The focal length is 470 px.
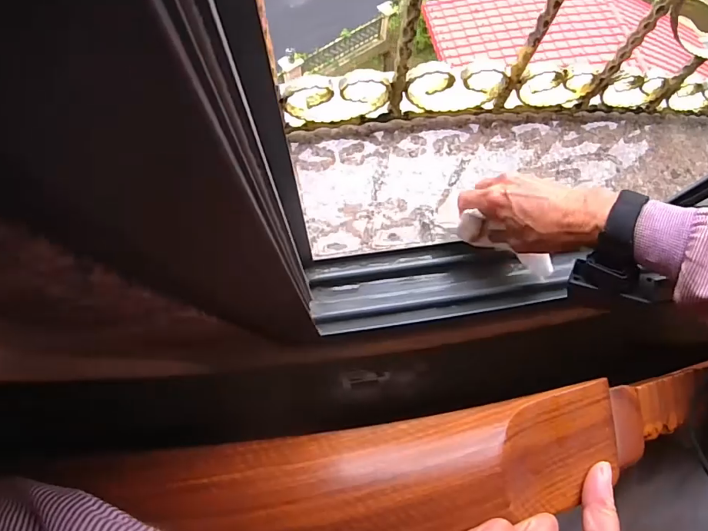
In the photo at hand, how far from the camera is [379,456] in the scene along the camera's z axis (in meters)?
0.170

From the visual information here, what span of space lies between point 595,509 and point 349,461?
0.112 meters

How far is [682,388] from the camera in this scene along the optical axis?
0.294 meters

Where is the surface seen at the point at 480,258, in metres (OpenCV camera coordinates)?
(0.133, -0.008, 0.483)

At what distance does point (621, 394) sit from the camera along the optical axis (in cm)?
22.0

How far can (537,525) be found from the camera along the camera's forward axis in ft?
0.522

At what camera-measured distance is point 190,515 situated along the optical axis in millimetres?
155

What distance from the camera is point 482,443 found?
171mm

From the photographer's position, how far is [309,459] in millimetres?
170

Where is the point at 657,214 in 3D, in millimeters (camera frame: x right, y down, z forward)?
(215, -37, 282)

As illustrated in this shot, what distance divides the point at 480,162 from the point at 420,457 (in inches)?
15.83

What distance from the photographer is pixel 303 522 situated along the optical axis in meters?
0.156

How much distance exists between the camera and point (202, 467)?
16.8cm

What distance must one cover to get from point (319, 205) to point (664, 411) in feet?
1.238

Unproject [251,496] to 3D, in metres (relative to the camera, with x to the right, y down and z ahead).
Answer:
(-0.037, 0.087, 0.160)

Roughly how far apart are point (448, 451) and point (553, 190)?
0.807 feet
